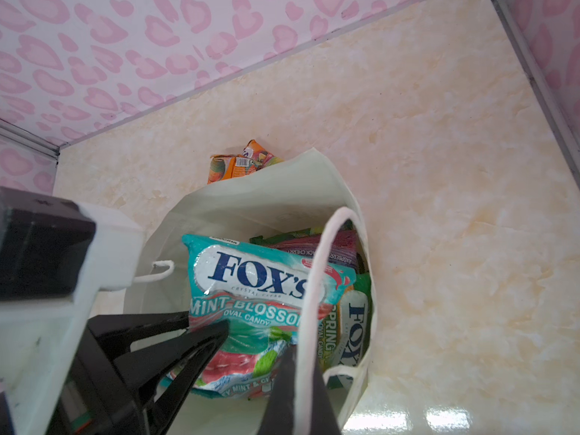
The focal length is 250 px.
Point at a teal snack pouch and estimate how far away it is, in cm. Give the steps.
Location: (248, 281)
Opposite edges: (219, 396), (248, 243)
Apparent size = √((248 − 219)² + (396 − 243)²) = 156 px
Real size ≈ 11.8 cm
Depth = focal length × real size ÷ apparent size = 250 × 11.8 ÷ 156 = 18.9 cm
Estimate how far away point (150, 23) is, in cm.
50.2
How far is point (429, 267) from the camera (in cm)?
36.8
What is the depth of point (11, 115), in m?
0.66
